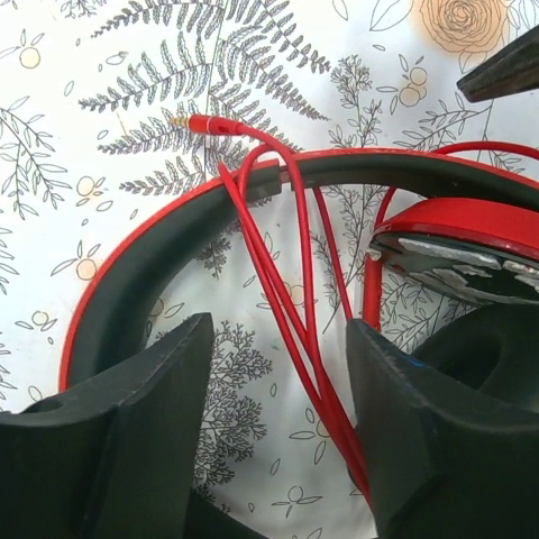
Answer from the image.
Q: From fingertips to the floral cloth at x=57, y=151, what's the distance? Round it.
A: roughly 12 cm
